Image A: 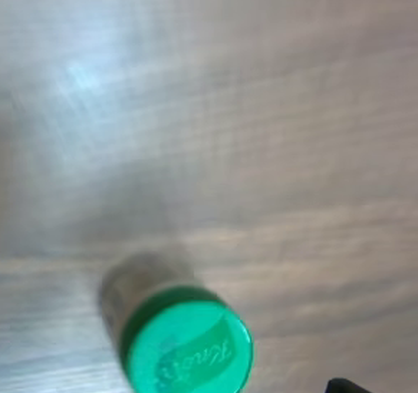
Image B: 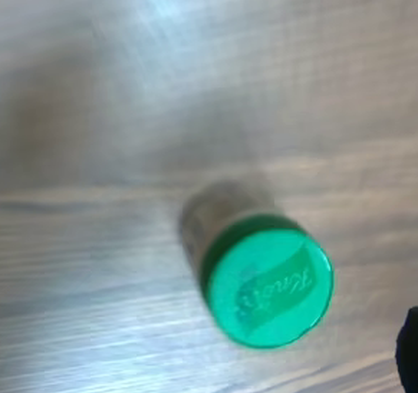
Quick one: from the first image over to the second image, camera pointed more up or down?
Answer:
Down
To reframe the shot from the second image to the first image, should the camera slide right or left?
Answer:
Right
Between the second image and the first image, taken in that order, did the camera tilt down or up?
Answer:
Up
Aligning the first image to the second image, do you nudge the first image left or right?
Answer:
Right
